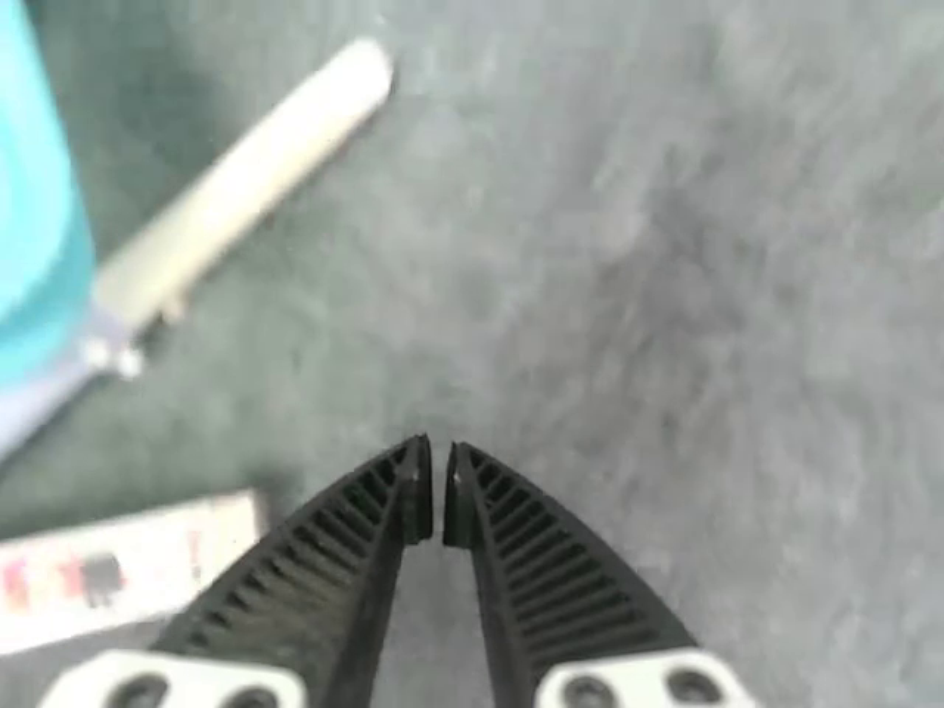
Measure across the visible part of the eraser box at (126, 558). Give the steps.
True span ≈ 1.7 cm
Edge pixels: (118, 519), (140, 620)
Span in pixels = √((140 − 118)² + (620 − 519)²) = 103 px
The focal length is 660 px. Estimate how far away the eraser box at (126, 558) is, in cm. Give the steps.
Distance from the camera = focal length × true span ÷ span in pixels = 660 × 1.7 ÷ 103 = 10.9 cm
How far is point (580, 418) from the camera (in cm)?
14.1
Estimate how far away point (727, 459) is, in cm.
14.7
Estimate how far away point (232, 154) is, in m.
0.130
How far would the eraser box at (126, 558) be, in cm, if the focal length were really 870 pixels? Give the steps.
Distance from the camera = focal length × true span ÷ span in pixels = 870 × 1.7 ÷ 103 = 14.4 cm
